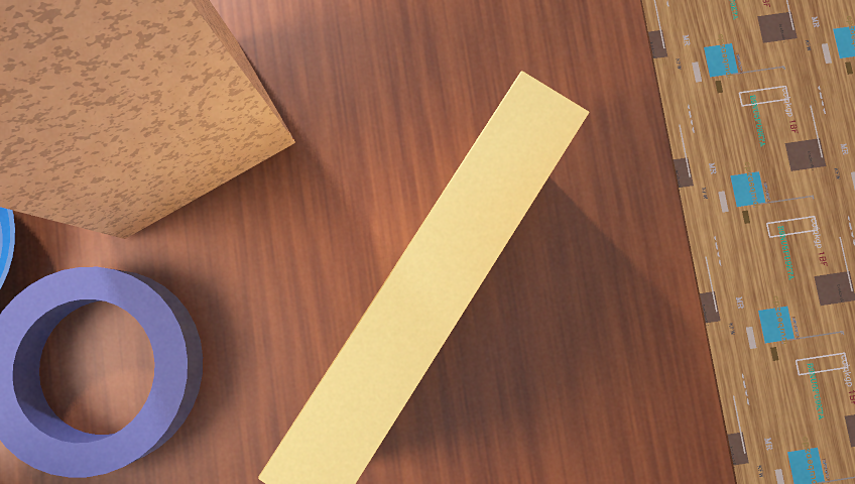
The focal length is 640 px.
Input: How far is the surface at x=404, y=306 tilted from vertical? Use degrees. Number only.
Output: 90
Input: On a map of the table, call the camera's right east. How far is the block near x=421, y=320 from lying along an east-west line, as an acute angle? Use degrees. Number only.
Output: 57
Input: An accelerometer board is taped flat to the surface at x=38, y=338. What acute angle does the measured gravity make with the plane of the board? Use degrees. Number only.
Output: 0
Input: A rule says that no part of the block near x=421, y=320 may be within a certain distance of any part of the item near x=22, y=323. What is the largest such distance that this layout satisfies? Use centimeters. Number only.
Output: 6.6
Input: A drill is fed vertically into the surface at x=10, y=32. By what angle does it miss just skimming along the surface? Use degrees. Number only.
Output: 0
